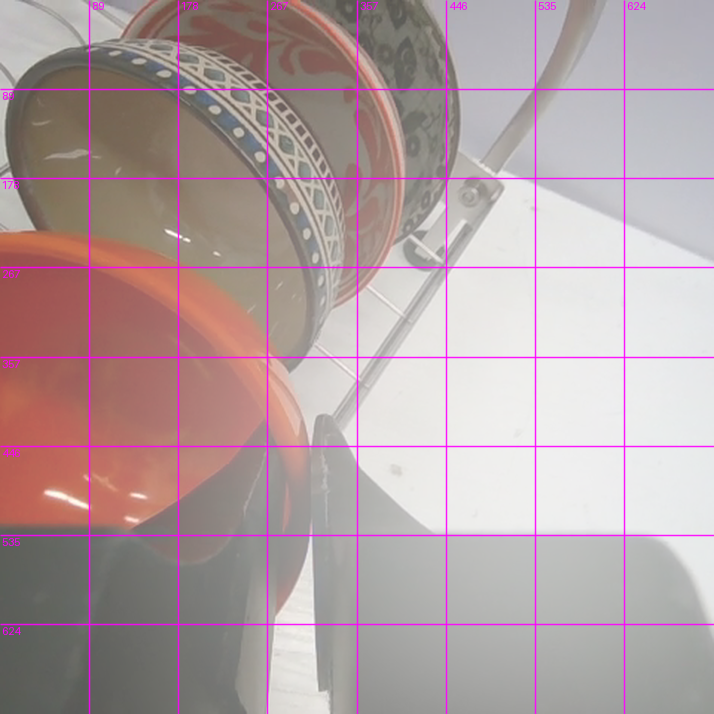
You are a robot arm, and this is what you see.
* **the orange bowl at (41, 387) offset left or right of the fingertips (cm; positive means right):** -7.5
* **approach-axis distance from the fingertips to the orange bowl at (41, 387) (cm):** 1.9
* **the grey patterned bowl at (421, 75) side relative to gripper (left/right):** right
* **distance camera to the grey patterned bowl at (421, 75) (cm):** 18.2
